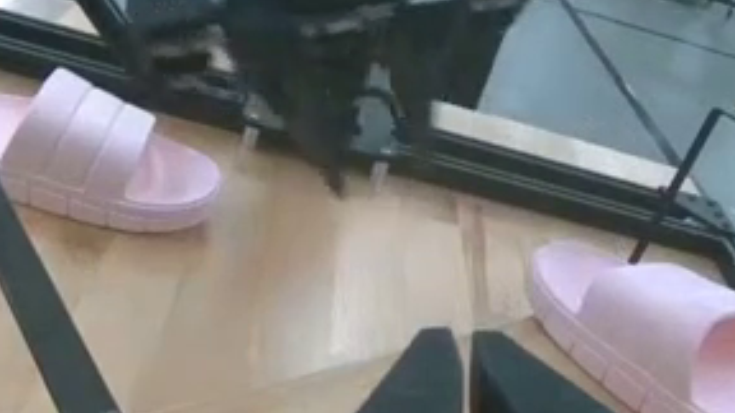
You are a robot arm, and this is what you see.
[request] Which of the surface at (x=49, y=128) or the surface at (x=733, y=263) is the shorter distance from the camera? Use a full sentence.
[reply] In the comparison between the surface at (x=49, y=128) and the surface at (x=733, y=263), the closer to the camera is the surface at (x=49, y=128).
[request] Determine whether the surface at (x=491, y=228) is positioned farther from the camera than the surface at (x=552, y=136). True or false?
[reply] false
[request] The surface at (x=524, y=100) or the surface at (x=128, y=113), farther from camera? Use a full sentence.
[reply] In terms of distance to the camera, between the surface at (x=524, y=100) and the surface at (x=128, y=113) the larger belongs to the surface at (x=524, y=100).
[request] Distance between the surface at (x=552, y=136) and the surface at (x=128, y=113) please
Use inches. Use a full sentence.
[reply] The Euclidean distance from the surface at (x=552, y=136) to the surface at (x=128, y=113) measures 18.4 in.
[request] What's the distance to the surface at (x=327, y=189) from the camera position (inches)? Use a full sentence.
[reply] The camera is separated from the surface at (x=327, y=189) by 24.3 in.
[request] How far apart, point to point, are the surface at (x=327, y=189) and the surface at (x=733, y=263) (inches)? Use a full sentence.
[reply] The actual distance between the surface at (x=327, y=189) and the surface at (x=733, y=263) is close to 13.4 in.
